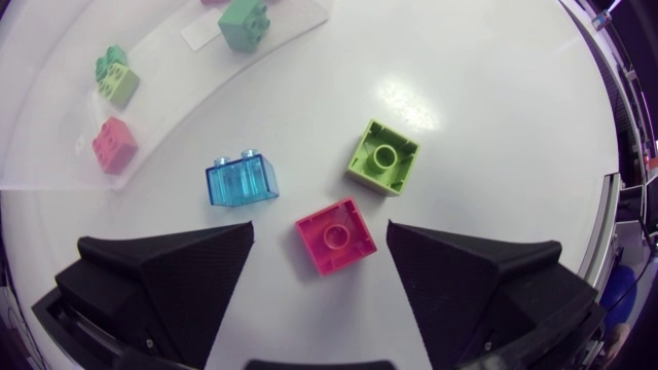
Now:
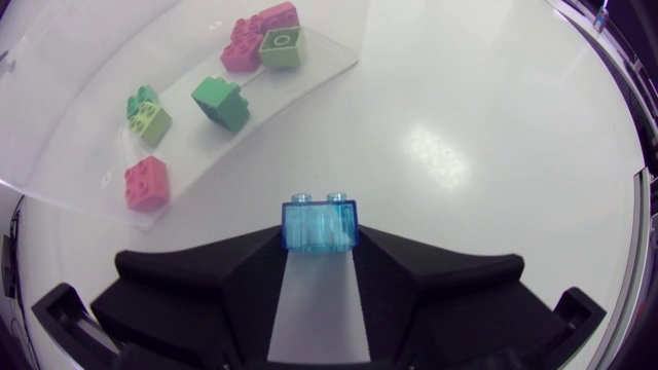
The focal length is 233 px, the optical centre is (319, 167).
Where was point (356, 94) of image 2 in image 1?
[322, 52]
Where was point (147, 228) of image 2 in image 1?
[121, 190]
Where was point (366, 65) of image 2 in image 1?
[336, 23]
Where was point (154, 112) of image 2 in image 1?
[122, 74]
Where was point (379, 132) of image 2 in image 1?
[342, 92]
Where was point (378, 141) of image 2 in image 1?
[340, 102]
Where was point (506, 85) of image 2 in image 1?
[481, 59]
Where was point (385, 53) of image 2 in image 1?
[357, 12]
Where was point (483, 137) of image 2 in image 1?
[448, 107]
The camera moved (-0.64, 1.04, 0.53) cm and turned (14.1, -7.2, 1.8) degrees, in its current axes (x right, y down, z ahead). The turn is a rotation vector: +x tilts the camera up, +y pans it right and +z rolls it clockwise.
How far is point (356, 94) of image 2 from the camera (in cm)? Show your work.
Match in image 1: (322, 52)
Lens distortion: too large to triangulate
Depth by eye ≈ 16.3 cm
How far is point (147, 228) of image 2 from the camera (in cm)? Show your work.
Match in image 1: (121, 190)
Lens distortion: too large to triangulate
Depth by eye ≈ 13.7 cm
